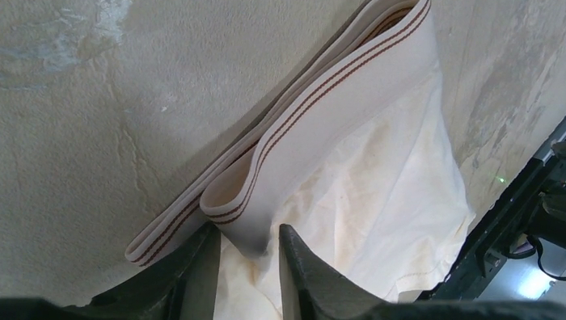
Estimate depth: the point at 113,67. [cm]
Close to 10.6cm.
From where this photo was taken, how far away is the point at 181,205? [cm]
Approximately 13.6cm.
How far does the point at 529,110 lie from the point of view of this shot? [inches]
The camera is 12.9in from the point at 529,110.
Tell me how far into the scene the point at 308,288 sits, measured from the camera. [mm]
I'd say 78mm.
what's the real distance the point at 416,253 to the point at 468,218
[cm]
That's roughly 4.9cm.
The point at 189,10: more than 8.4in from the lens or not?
no
